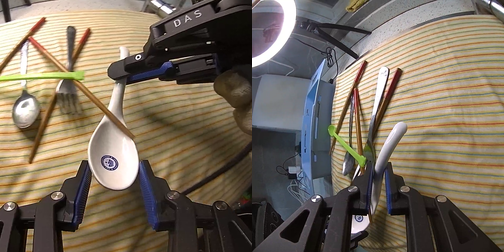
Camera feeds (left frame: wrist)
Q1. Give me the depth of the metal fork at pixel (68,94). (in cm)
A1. 18.0 cm

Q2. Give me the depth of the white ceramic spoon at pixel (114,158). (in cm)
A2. 13.0 cm

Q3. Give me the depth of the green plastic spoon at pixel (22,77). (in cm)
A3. 15.1 cm

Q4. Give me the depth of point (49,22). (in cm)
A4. 22.5 cm

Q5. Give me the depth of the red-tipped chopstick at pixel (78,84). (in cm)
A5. 17.0 cm

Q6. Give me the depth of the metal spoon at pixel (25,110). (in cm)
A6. 14.8 cm

